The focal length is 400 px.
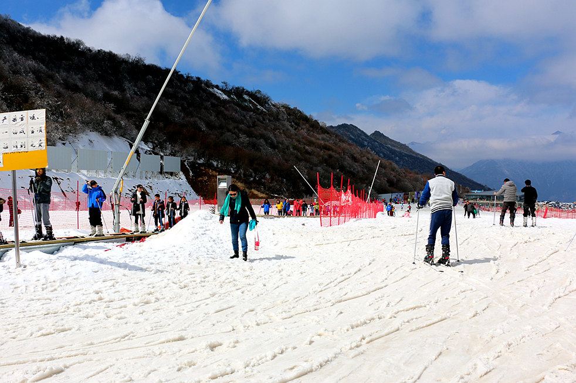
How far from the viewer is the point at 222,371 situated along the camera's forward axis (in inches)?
123

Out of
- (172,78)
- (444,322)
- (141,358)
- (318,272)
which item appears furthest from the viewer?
(172,78)

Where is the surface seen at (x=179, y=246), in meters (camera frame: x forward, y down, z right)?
(10.13, 1.39, -2.74)

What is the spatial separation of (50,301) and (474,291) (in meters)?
5.66

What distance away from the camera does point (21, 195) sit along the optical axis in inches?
937

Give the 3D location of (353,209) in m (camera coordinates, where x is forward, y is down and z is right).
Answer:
(24.28, 1.11, 3.94)

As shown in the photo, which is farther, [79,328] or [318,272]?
[318,272]

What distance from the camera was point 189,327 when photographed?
14.0ft

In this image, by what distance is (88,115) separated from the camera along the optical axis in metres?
41.2

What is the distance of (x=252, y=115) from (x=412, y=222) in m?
61.8

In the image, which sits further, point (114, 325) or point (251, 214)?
point (251, 214)

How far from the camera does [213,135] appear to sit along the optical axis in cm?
5556

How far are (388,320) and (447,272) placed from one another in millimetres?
2835

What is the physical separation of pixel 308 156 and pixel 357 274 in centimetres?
5920

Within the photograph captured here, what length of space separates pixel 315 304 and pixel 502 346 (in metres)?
2.14

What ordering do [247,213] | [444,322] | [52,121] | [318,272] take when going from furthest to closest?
[52,121], [247,213], [318,272], [444,322]

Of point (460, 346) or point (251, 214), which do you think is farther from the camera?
point (251, 214)

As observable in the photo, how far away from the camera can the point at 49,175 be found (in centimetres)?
3086

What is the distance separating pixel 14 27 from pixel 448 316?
221 ft

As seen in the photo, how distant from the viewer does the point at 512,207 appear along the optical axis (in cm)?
1479

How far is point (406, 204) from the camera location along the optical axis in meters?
51.5

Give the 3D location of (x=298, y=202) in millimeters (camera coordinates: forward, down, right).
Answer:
(34688, 934, 884)

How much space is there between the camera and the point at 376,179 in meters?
72.2
